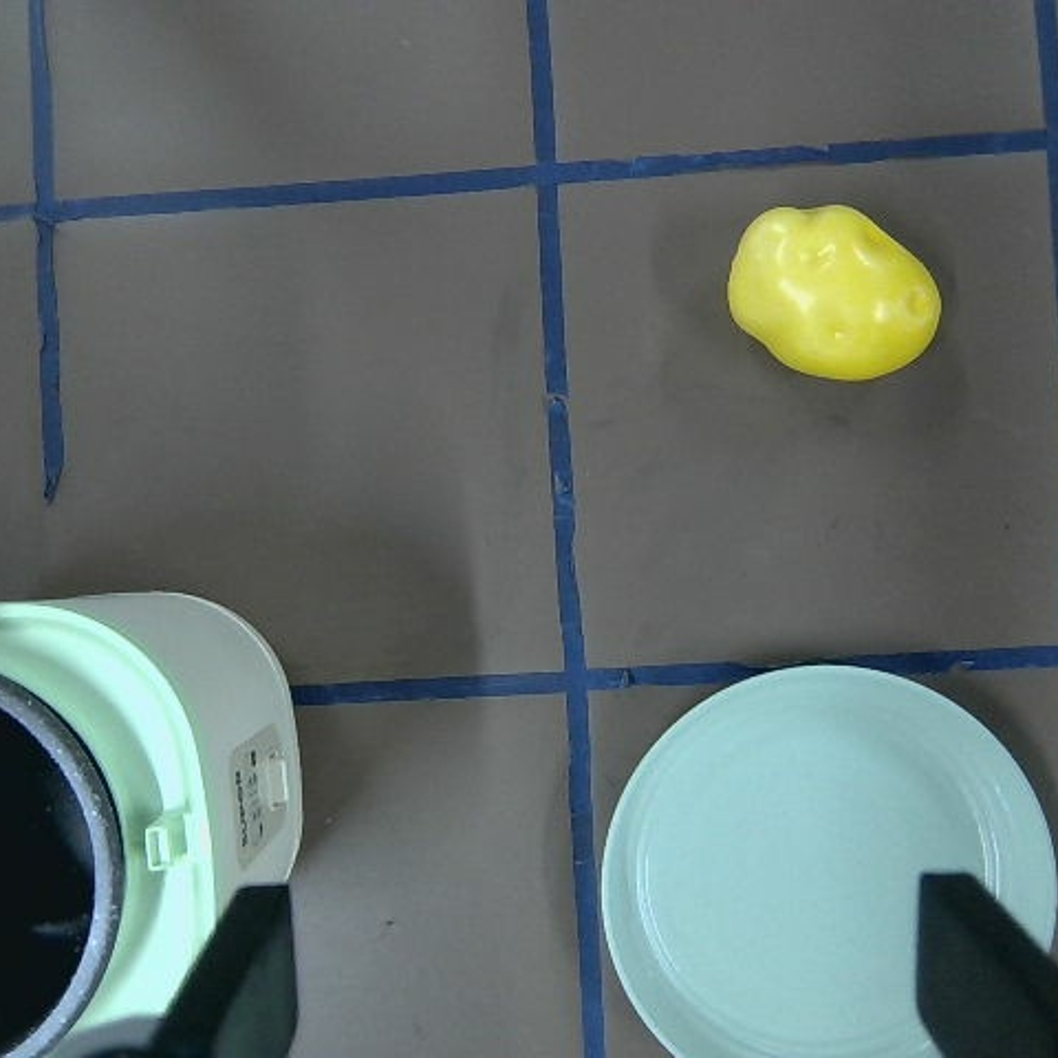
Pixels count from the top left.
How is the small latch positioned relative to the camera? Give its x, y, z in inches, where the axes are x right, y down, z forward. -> (-4.4, 3.8, 12.1)
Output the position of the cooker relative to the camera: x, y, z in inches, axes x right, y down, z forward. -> (-4.5, 2.2, 13.9)
